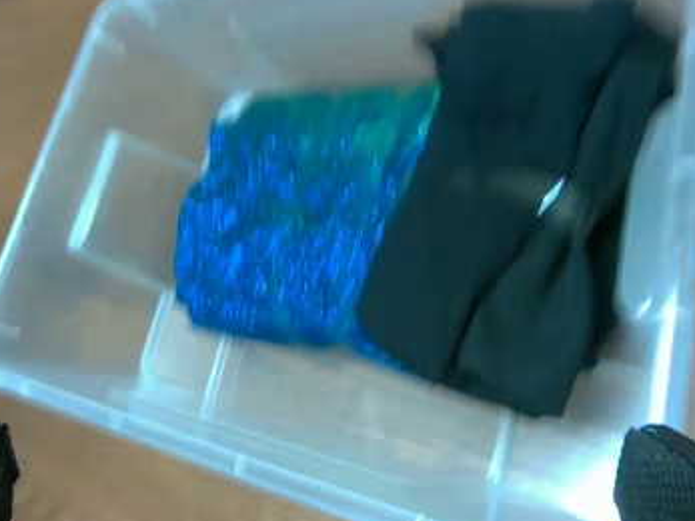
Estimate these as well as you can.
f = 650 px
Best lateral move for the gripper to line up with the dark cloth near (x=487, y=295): right.
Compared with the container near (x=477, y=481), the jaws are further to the left in the image.
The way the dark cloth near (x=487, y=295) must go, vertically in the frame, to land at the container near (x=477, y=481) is down.
